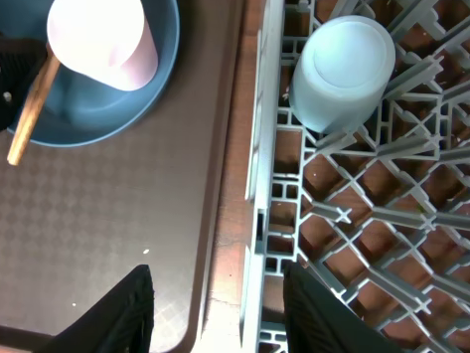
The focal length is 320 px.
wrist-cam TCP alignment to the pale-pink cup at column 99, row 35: 8.4 cm left, 6.5 cm up
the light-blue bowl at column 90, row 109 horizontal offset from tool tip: 12.3 cm left
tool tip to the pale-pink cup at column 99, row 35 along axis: 18.9 cm
